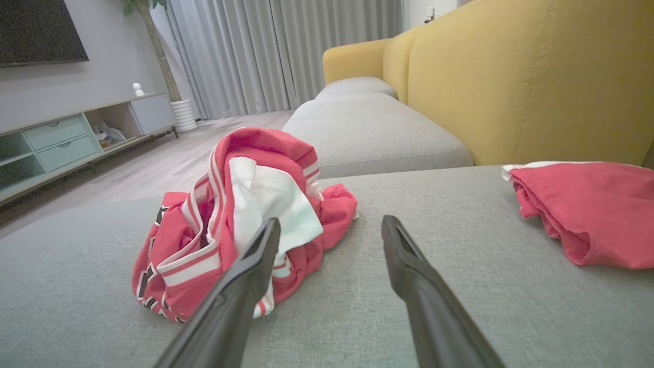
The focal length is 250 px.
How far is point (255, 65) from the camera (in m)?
3.437
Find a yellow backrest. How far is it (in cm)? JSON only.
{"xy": [532, 69], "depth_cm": 44.5}
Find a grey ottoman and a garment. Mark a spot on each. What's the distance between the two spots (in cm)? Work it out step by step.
Grey ottoman: at (562, 313), depth: about 17.2 cm
Garment: at (257, 185), depth: about 18.8 cm
Offset in the image plane: about 23.8 cm
Depth offset = 18.8 - 17.2 = 1.6 cm
Straight-line distance = sqrt(offset in the image plane^2 + depth offset^2) = sqrt(23.8^2 + 1.6^2) = 23.9 cm
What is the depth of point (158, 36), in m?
2.859
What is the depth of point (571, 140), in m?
0.475
